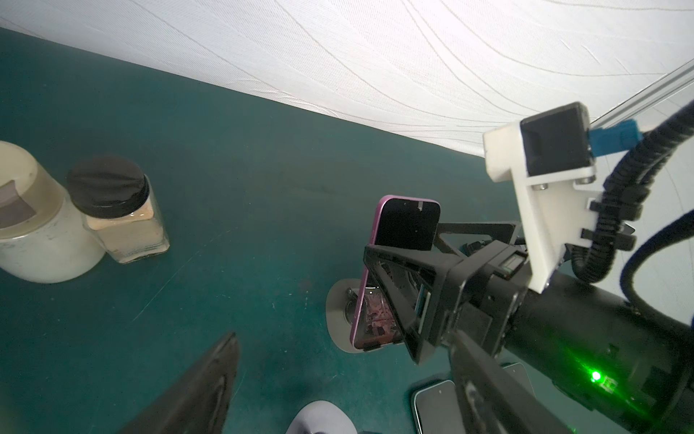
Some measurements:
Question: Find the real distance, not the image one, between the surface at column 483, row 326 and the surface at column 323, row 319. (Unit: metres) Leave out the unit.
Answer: 0.202

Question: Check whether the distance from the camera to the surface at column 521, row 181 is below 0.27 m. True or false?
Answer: True.

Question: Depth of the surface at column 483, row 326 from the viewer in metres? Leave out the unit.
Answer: 0.130

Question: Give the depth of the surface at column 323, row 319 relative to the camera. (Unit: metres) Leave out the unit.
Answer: 0.294

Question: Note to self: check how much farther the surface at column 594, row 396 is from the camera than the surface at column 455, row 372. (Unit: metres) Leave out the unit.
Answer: 0.022

